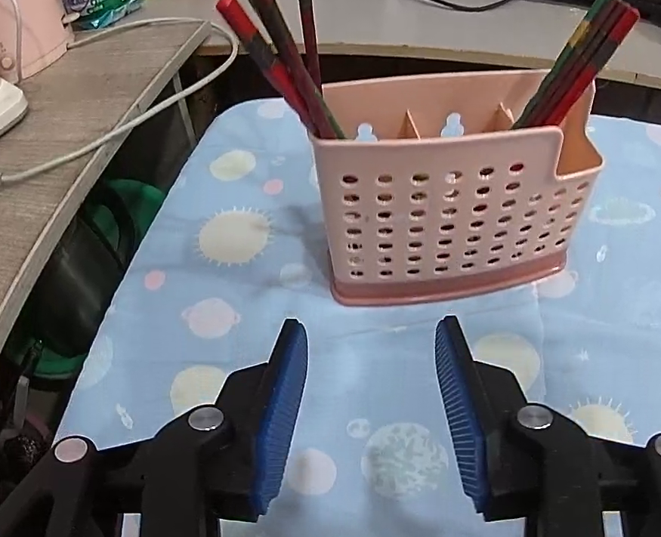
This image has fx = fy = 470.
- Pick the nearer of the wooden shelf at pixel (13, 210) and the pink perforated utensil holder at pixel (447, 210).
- the pink perforated utensil holder
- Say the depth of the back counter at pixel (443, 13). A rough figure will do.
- around 22 inches
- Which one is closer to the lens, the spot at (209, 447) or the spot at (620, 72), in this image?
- the spot at (209, 447)
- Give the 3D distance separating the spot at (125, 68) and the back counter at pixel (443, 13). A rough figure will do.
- around 17 inches
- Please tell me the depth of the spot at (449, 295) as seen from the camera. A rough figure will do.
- around 13 inches
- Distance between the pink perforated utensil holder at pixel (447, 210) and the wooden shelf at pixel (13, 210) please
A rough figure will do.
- around 14 inches
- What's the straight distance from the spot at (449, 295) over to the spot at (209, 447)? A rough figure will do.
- around 11 inches
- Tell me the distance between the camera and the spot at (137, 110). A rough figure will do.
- around 16 inches
